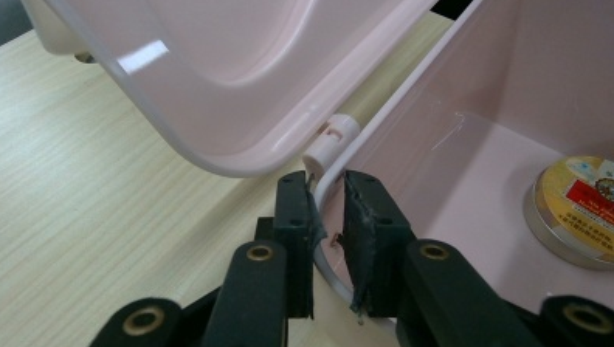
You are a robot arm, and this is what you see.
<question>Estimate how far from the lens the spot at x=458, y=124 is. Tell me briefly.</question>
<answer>Roughly 27.7 centimetres.</answer>
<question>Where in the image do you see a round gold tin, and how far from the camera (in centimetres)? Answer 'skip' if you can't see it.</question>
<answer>x=583, y=211, 21.9 centimetres</answer>
